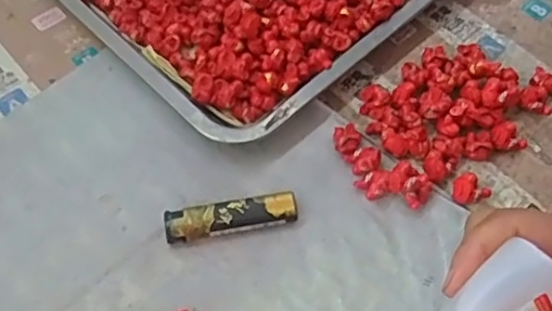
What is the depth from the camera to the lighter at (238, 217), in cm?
38.2
